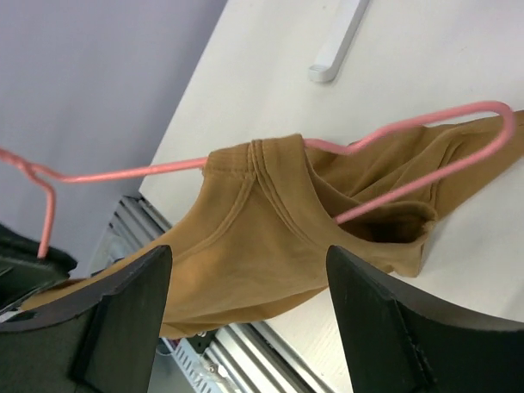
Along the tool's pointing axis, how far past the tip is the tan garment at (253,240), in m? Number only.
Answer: 0.037
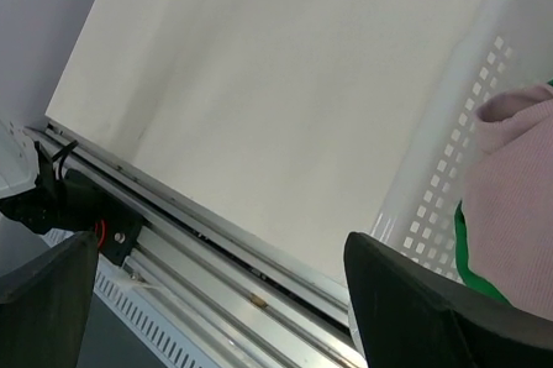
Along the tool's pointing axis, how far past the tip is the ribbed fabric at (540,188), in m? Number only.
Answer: 0.063
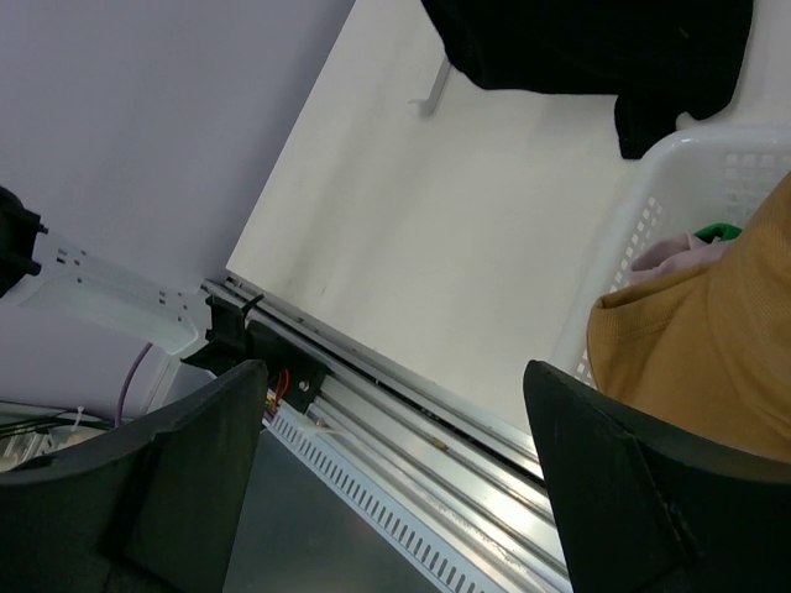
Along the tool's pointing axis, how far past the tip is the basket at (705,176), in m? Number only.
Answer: 0.205
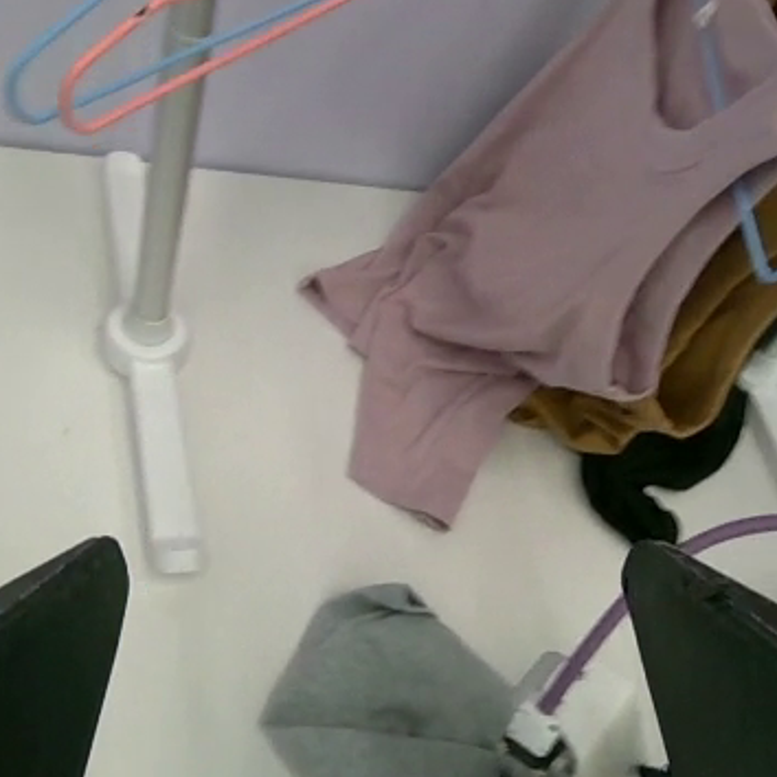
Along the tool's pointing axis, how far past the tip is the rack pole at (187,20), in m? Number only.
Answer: 0.341
